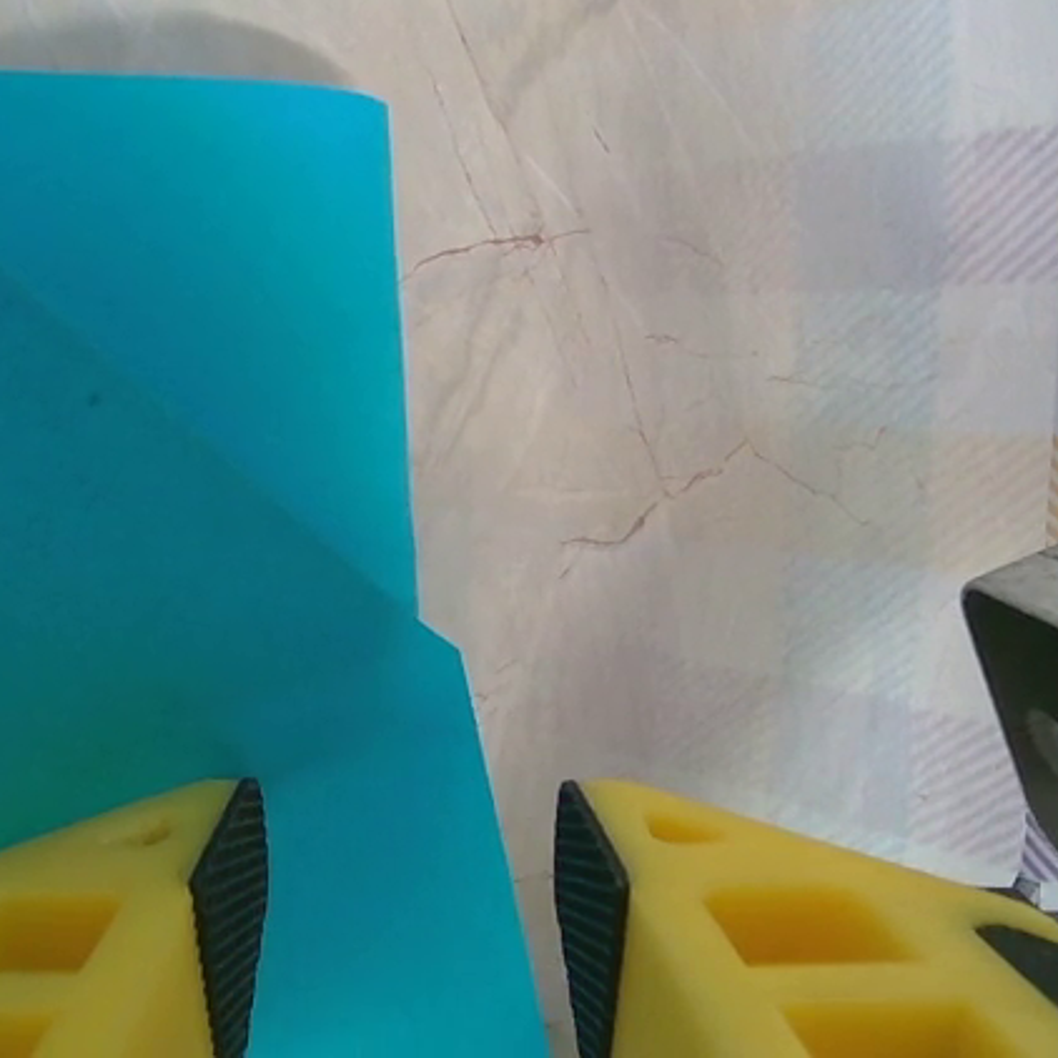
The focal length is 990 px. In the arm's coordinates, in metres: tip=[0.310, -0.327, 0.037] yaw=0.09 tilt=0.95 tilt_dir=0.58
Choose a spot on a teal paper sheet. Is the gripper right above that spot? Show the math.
Teal paper sheet: pixel (48, 582)
Going straight down, the gripper lands at: (314, 800)
Offset right in the image: about -0.028 m
Offset up in the image: about 0.026 m
Image right, in the arm's axes = (cos(yaw), sin(yaw)) = (cos(0.09), sin(0.09)) = (0.996, 0.090)
Image up, in the arm's axes = (-sin(yaw), cos(yaw)) = (-0.090, 0.996)
Move = offset right * image right + offset up * image up = -0.028 * (0.996, 0.090) + 0.026 * (-0.090, 0.996) = (-0.030, 0.023) m
Goal = tip + move = (0.310, -0.327) + (-0.030, 0.023) = (0.280, -0.304) m
Length of the move = sqrt((-0.030)^2 + 0.023^2) = 0.038 m
Lined up (within 0.02 m)? 0.038 >= 0.02, so no
